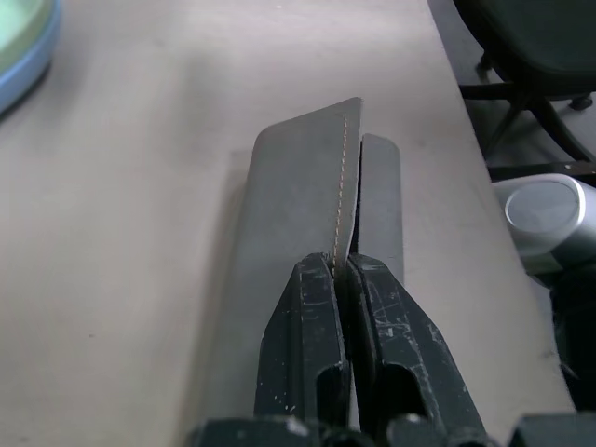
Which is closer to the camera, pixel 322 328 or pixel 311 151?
pixel 322 328

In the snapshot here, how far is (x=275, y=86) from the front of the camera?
0.209 meters

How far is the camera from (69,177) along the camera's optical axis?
0.176m

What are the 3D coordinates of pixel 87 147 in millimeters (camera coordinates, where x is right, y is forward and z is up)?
(-108, 185, 40)

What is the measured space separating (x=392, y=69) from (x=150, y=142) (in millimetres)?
145

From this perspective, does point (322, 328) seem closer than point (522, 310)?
Yes

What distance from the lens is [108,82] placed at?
0.205 m

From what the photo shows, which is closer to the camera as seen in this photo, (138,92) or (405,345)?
(405,345)

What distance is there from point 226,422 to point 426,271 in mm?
133

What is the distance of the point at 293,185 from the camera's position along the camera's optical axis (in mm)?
126

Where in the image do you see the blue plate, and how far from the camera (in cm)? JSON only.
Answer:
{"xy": [20, 70], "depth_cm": 17.8}

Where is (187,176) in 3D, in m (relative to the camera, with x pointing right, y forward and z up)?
(-0.055, 0.181, 0.024)

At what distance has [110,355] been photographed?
14.4 centimetres

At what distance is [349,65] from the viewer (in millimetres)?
219

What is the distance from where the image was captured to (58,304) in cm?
15.1

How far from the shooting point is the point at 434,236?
173mm

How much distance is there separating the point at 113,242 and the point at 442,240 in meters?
0.151

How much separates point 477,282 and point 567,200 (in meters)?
0.213
